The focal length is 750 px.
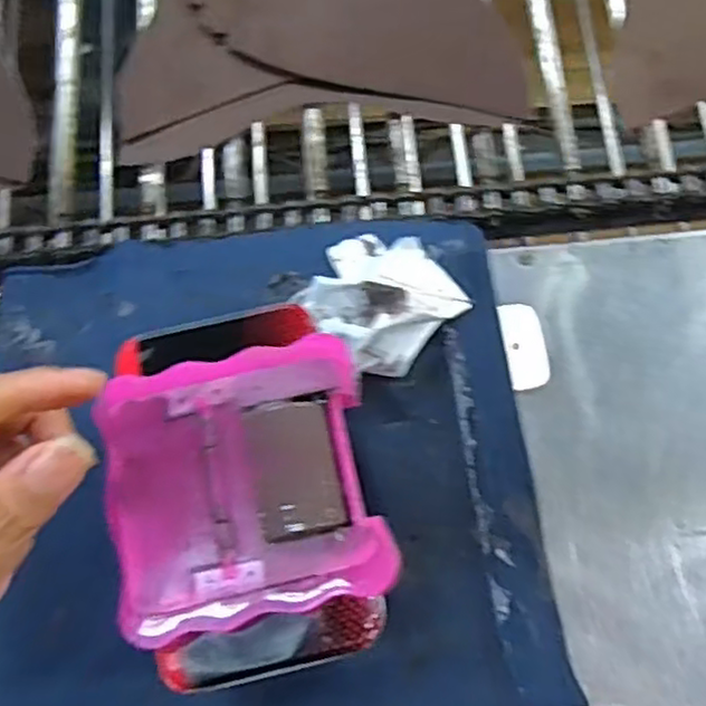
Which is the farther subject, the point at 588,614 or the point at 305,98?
the point at 305,98

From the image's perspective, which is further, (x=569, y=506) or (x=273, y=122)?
(x=273, y=122)

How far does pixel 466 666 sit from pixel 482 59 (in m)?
0.38

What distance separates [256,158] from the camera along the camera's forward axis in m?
0.51

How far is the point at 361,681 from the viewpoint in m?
0.40

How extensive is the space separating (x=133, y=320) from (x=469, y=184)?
23.4 centimetres

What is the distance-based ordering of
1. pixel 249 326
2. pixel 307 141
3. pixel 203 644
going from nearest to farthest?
pixel 203 644 < pixel 249 326 < pixel 307 141

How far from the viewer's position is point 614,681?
40.3cm

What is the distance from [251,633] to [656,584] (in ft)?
0.75

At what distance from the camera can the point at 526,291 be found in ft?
1.51

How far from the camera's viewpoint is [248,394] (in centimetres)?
31.4

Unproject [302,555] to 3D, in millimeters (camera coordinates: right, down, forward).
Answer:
(-20, 79, 296)

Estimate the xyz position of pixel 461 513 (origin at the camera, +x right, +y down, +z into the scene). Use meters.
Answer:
(0.061, 0.089, 0.423)

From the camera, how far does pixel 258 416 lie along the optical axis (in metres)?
0.31

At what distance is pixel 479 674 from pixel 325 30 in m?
0.42

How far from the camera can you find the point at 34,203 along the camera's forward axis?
539 mm

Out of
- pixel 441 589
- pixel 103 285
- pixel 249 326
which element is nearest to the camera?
pixel 249 326

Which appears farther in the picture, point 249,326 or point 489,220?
point 489,220

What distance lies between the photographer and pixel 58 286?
45.8 centimetres

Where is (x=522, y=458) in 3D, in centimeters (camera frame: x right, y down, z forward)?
(9.7, 6.0, 43.1)

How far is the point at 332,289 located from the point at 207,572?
17.6 centimetres

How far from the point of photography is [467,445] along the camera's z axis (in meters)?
0.43

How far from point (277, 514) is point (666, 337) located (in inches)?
10.90
